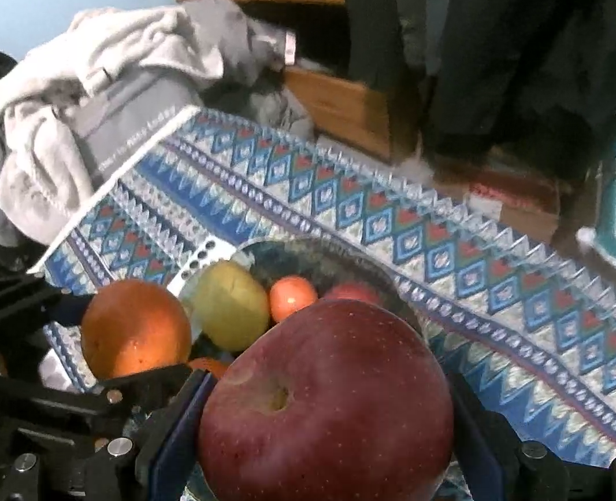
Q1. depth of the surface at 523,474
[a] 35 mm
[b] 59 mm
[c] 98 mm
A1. b

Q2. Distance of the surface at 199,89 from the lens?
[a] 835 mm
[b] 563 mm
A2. b

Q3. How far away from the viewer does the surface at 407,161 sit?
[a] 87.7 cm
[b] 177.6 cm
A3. a

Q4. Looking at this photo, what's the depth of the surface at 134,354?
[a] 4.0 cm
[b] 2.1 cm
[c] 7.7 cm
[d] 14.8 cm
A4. d

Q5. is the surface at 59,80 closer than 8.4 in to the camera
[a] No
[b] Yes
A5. a

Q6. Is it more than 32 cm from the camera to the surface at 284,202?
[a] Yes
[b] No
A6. a

